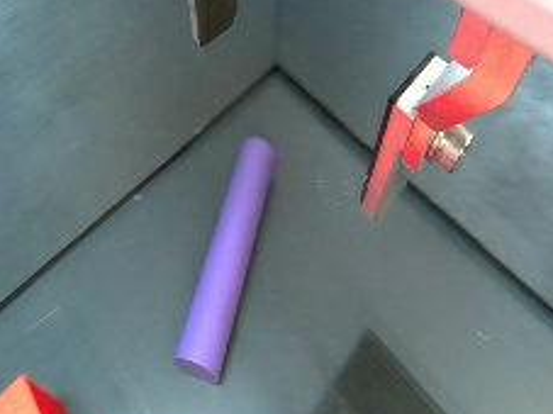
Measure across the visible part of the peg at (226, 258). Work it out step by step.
Physical size ~ 3.2 cm
Endpoints: (207, 253), (249, 264)
Apparent size = sqrt((249 - 207)**2 + (264 - 253)**2) = 43 px
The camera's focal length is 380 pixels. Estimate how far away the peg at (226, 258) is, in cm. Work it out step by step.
Depth = focal length * physical size / apparent size = 380 * 3.2 / 43 = 28.3 cm
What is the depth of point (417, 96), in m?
0.117
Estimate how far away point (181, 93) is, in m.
0.359
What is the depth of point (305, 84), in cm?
39.2
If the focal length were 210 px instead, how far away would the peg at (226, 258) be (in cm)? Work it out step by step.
Depth = focal length * physical size / apparent size = 210 * 3.2 / 43 = 15.6 cm
